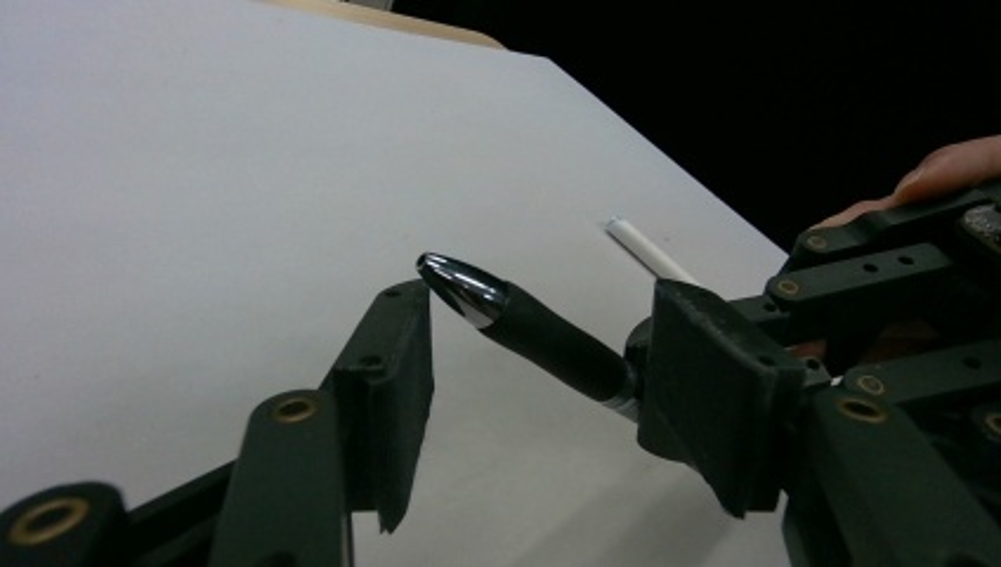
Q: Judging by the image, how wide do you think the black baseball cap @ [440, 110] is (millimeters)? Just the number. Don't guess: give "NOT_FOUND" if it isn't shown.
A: NOT_FOUND
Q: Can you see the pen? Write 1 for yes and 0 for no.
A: 1
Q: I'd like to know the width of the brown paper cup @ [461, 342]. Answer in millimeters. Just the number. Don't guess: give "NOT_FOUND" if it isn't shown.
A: NOT_FOUND
